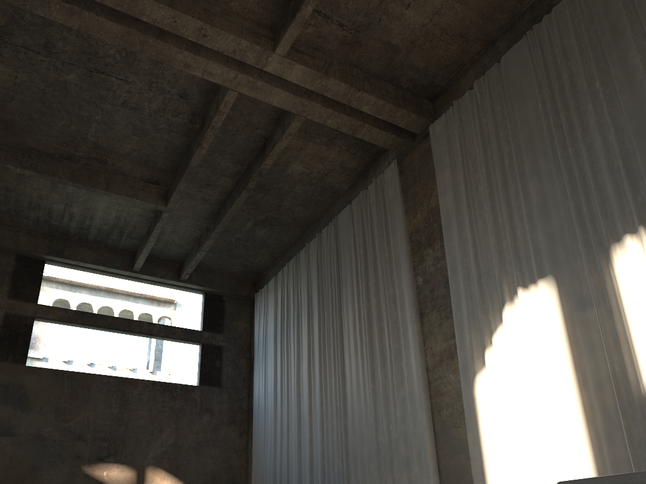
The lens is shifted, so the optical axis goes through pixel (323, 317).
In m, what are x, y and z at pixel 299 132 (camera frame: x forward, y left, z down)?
(12.14, 0.50, -4.04)

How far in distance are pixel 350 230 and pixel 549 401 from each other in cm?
696

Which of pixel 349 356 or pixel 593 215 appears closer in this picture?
pixel 593 215

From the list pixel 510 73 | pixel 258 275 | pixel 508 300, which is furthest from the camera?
pixel 258 275

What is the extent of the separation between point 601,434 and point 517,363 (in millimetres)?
1625

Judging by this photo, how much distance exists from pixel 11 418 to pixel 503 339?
12.1 meters

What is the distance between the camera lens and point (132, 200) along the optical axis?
43.8ft

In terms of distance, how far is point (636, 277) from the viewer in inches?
265

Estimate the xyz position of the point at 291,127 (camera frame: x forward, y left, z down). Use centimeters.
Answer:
(1122, 64, -383)

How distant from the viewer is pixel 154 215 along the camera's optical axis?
1484cm

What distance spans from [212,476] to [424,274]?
30.0 ft

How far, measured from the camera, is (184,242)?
16266mm

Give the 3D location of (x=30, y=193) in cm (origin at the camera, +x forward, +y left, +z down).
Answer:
(1389, 732, -309)

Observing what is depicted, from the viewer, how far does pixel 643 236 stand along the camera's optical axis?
265 inches

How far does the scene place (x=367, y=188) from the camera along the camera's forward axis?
1298 cm

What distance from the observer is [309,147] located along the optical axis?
1258cm

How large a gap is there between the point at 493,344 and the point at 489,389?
694 mm

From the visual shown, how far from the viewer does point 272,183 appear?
13786mm

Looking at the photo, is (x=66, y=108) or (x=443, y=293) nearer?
(x=443, y=293)

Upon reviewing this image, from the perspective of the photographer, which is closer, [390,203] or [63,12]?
[63,12]

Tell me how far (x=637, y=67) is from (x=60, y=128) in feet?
35.3

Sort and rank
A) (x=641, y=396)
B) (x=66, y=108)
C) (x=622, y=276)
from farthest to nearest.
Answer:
(x=66, y=108) → (x=622, y=276) → (x=641, y=396)

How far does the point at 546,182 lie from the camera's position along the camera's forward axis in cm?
825
